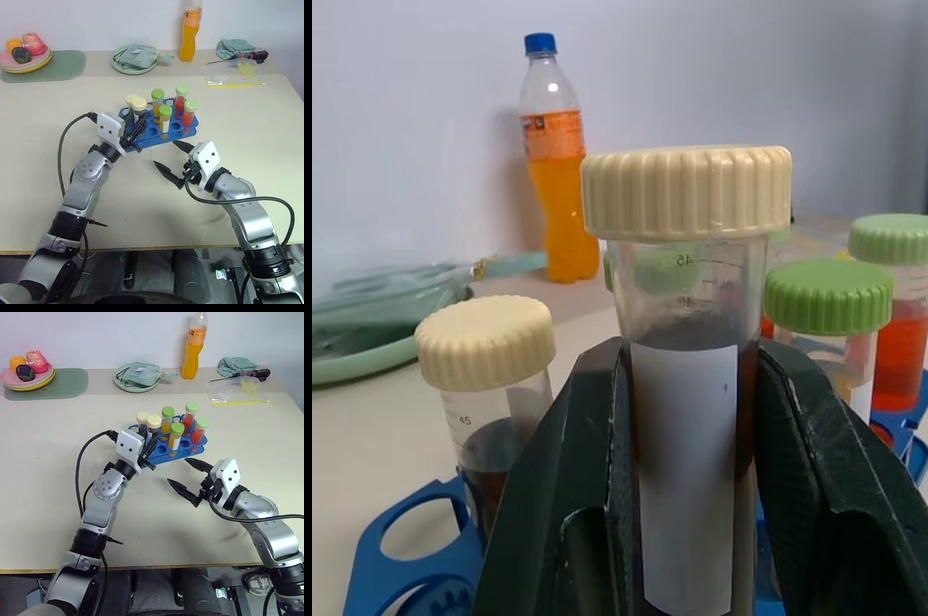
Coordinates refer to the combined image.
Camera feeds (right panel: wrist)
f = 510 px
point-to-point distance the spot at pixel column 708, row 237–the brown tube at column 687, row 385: 2.4cm.
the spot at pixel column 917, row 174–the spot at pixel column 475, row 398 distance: 113.9cm.
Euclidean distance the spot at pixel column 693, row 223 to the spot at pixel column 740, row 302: 1.6cm.
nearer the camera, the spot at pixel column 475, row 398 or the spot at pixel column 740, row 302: The spot at pixel column 740, row 302.
